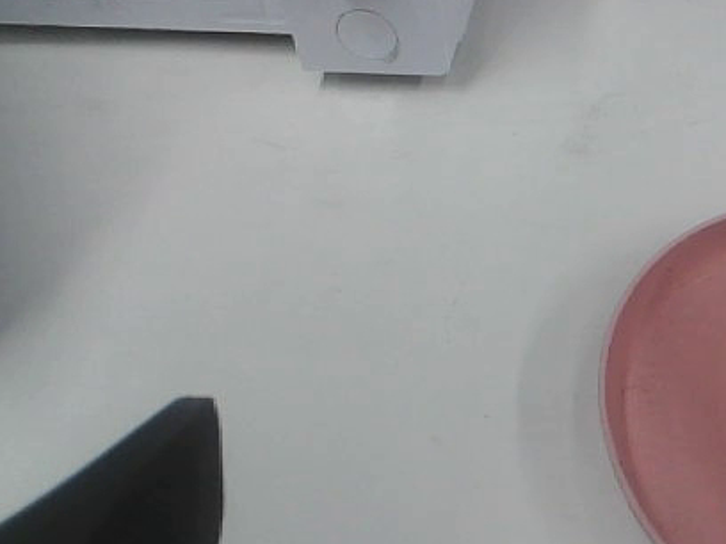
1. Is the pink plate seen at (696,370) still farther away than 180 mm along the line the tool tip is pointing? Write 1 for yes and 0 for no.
1
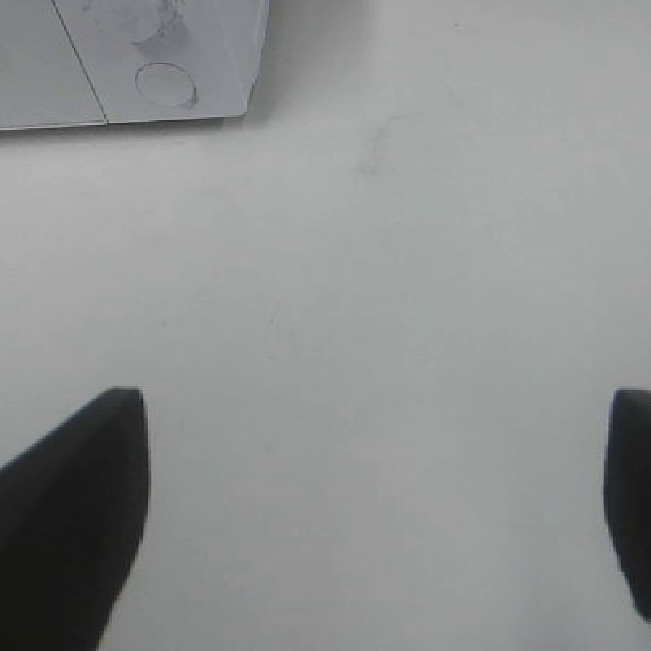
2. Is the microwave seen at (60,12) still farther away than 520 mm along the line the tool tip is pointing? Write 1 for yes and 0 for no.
0
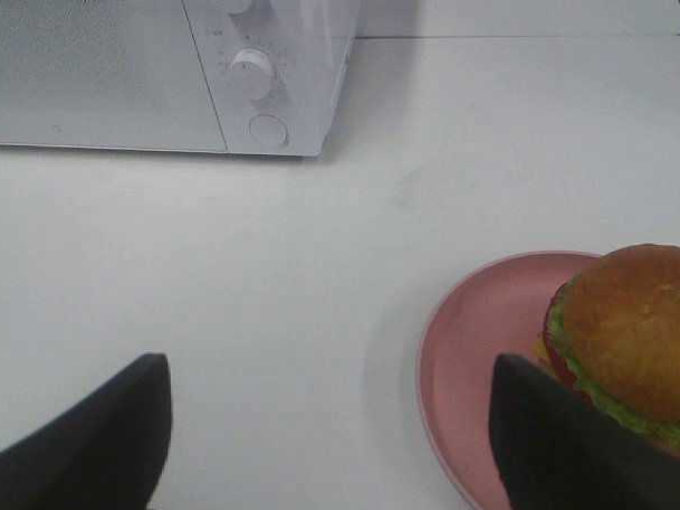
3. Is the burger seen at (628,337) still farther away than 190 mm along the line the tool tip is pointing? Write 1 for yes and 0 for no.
0
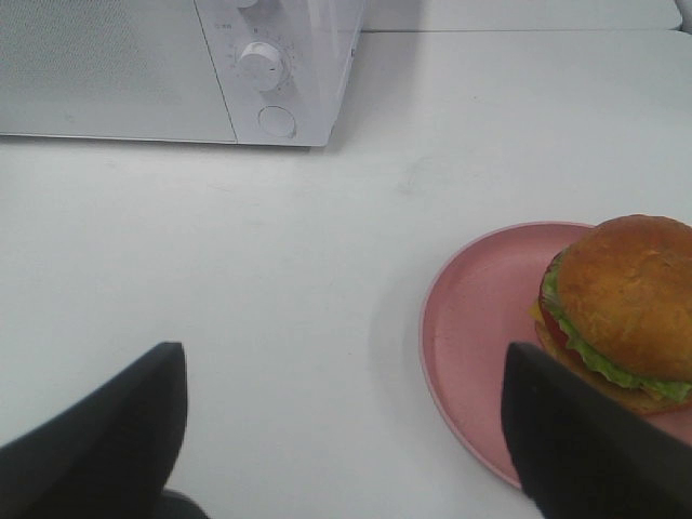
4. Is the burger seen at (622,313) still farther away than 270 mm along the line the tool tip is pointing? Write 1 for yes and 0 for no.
0
